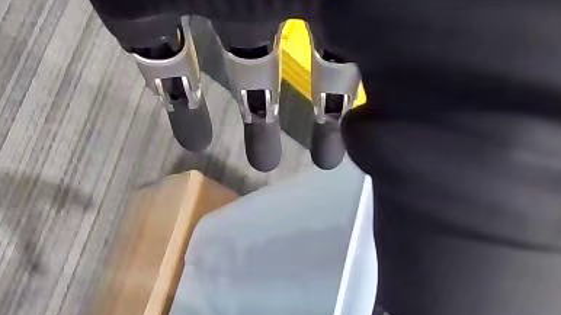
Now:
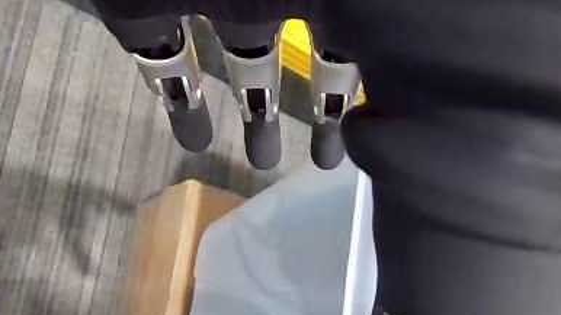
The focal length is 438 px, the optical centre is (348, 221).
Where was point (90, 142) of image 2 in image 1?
[96, 125]
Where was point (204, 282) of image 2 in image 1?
[192, 272]
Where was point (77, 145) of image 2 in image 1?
[83, 125]
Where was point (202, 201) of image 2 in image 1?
[202, 191]
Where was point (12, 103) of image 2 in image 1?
[29, 74]
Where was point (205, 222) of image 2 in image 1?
[201, 213]
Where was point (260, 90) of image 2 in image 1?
on the gripper
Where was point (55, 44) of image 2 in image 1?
[79, 27]
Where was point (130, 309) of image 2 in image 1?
[107, 290]
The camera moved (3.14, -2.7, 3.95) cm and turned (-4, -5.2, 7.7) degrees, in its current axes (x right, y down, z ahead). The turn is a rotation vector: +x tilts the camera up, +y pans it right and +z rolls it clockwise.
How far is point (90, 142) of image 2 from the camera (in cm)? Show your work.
Same point in image 1: (96, 125)
Lens distortion: small
With the camera's turn undone = (96, 125) rotated by (4, 5.2, -7.7) degrees = (131, 129)
Disparity in x = 131 - 90 = 41 px
Pixels from centre = 131 - 348 = -217 px
Depth = (focal length × move right - pixels from centre × move ahead) / disparity = (438 × 3.14 - (-217) × 3.95) / 41 = (1375.32 - (-857.15)) / 41 = 2232.47 / 41 = 54.5 cm
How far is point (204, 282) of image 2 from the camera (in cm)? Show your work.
Same point in image 1: (192, 272)
Lens distortion: small
With the camera's turn undone = (192, 272) rotated by (4, 5.2, -7.7) degrees = (242, 257)
Disparity in x = 242 - 204 = 38 px
Pixels from centre = 242 - 348 = -106 px
Depth = (focal length × move right - pixels from centre × move ahead) / disparity = (438 × 3.14 - (-106) × 3.95) / 38 = (1375.32 - (-418.7)) / 38 = 1794.02 / 38 = 47.2 cm
